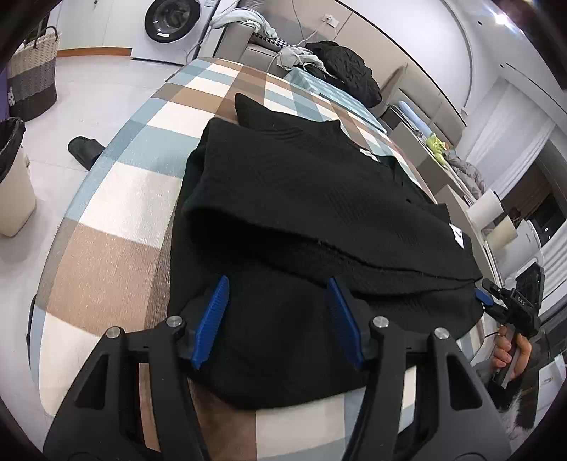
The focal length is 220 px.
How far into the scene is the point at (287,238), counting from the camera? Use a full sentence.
Along the camera's viewing axis, the point at (287,238) is 0.166 metres out.
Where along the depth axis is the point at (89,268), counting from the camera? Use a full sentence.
The depth of the point at (89,268) is 0.106 metres.
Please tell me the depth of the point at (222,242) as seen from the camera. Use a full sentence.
In camera coordinates, the point at (222,242) has a depth of 0.151 metres.
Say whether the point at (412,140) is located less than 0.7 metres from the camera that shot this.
No
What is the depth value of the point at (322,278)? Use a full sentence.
Relative to the camera, the point at (322,278) sits at a depth of 0.169 metres.
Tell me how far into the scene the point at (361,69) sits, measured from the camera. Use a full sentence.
The point at (361,69) appears at a camera distance of 1.934 metres.
